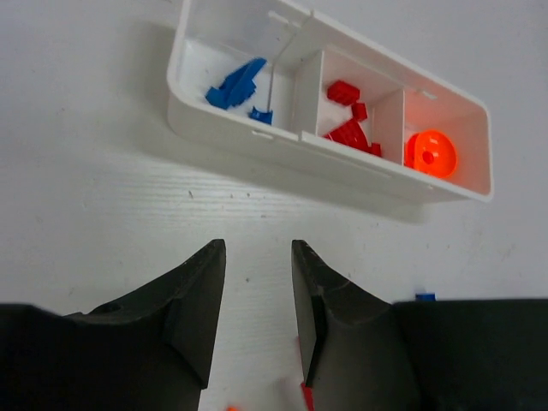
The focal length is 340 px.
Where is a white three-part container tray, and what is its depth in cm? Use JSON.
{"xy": [311, 51], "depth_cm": 25.8}
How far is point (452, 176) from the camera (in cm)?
32.1
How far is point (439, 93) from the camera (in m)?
0.292
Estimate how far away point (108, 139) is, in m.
0.214
